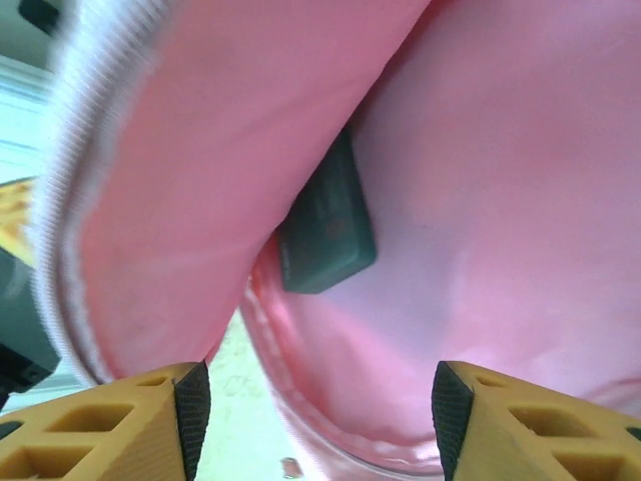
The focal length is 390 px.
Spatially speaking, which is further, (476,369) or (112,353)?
(112,353)

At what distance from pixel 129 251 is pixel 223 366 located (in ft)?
1.250

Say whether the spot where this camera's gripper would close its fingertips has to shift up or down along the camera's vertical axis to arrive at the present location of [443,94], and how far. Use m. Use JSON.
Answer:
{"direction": "up", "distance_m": 0.109}

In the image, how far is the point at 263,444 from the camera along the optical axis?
1.252 ft

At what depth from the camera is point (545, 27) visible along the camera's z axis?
165 mm

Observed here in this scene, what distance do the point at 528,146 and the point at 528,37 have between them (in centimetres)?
4.9

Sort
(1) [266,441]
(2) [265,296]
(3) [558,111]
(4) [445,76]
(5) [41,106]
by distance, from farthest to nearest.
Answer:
(5) [41,106] → (1) [266,441] → (2) [265,296] → (4) [445,76] → (3) [558,111]

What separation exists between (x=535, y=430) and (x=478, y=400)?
1.3cm

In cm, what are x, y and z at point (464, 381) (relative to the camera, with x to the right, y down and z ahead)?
(2.9, 2.9, 7.9)

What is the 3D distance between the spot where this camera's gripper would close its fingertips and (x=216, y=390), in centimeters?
41.2

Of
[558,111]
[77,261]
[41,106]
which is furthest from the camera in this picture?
[41,106]

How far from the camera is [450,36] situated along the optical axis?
0.195m

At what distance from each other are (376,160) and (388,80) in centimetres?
4.6

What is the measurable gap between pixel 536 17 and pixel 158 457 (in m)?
0.207

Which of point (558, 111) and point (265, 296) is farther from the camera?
point (265, 296)

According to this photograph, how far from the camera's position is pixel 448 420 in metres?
0.085

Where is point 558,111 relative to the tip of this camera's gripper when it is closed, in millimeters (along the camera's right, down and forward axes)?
(96, -88, 65)

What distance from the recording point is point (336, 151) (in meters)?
0.241

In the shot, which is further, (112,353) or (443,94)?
(443,94)

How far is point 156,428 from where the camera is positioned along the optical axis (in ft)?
0.221

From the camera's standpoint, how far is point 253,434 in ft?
1.300

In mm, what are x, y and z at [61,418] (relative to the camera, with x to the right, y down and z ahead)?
(-44, 30, 65)

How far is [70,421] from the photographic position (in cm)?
6.7

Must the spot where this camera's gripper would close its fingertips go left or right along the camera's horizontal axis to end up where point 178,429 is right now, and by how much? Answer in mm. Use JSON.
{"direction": "left", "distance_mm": 29}

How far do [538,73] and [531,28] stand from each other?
21mm

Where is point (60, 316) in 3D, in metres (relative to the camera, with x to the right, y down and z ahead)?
(-0.066, 0.019, 0.097)

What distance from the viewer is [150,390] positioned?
75 millimetres
